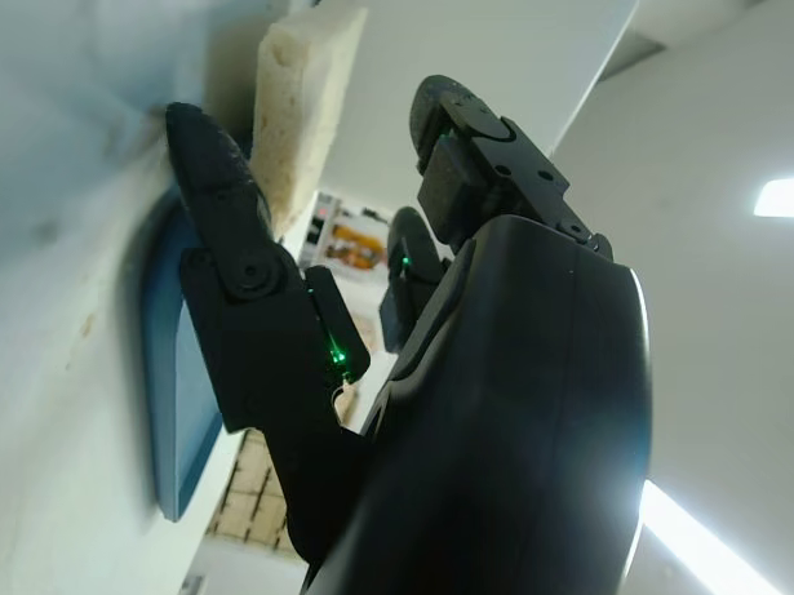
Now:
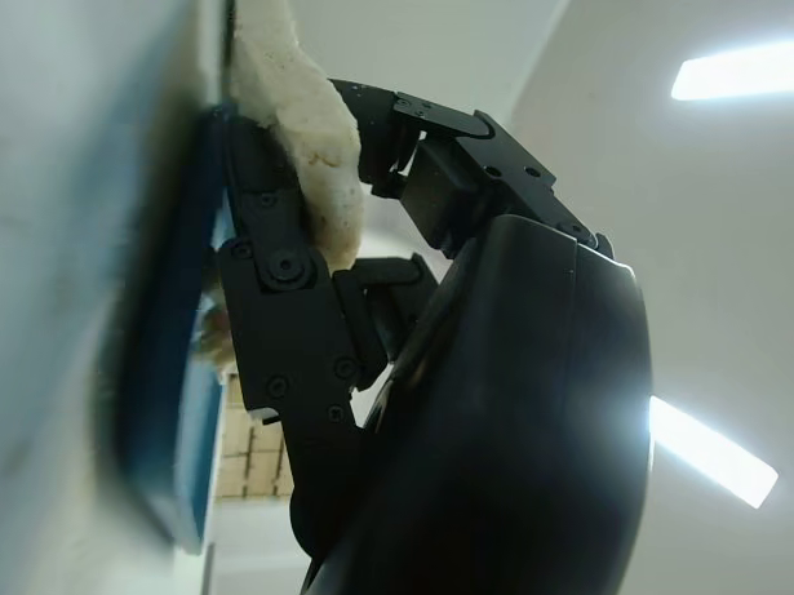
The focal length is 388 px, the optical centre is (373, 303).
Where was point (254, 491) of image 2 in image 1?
[257, 536]
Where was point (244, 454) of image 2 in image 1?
[255, 494]
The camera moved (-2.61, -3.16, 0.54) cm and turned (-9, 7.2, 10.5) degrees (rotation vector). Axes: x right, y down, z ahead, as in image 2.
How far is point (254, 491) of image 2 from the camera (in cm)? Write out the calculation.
Match in image 1: (257, 536)
Lens distortion: small
With the camera's turn undone = (257, 536) rotated by (9, -7.2, -10.5) degrees = (252, 487)
Disparity in y = 487 - 491 = -4 px, too small to triangulate
Depth ≈ 389.0 cm
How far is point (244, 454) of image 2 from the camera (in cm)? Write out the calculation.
Match in image 1: (255, 494)
Lens distortion: small
With the camera's turn undone = (255, 494) rotated by (9, -7.2, -10.5) degrees = (241, 451)
Disparity in x = 241 - 244 = -3 px, too small to triangulate
Depth ≈ 373.7 cm
